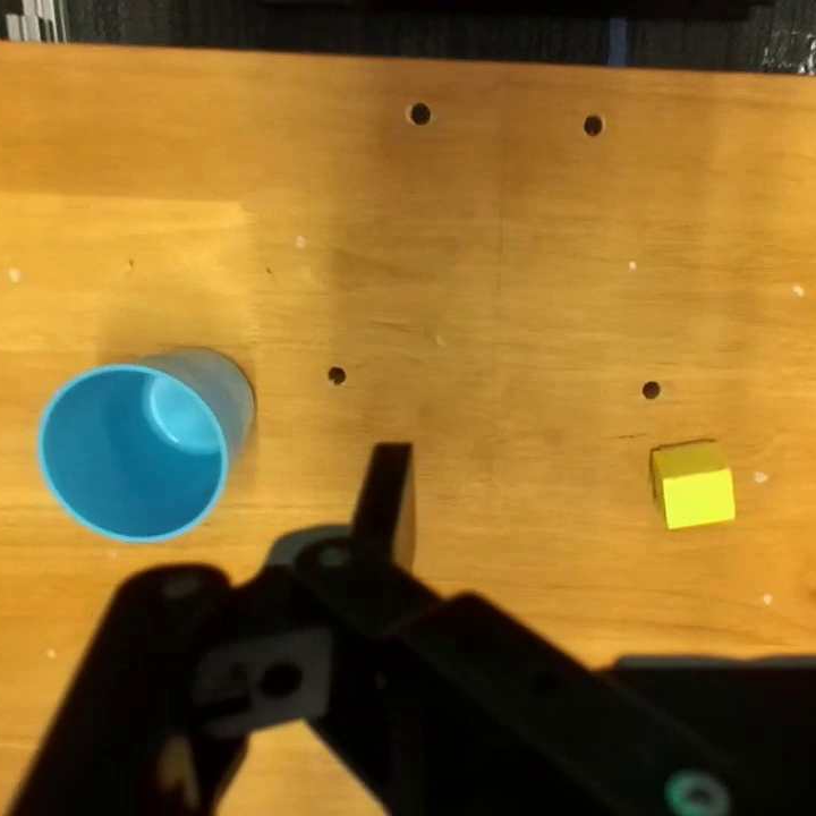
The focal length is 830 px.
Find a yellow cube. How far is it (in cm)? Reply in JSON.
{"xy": [690, 466], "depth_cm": 41.4}
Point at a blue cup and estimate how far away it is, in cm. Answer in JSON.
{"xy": [146, 421], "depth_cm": 43.2}
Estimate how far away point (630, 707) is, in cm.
7.6
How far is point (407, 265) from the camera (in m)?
0.410
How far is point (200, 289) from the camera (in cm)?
41.1
